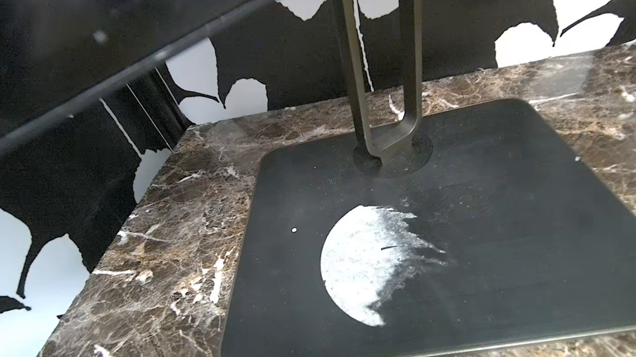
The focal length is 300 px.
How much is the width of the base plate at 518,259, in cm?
25.8cm.

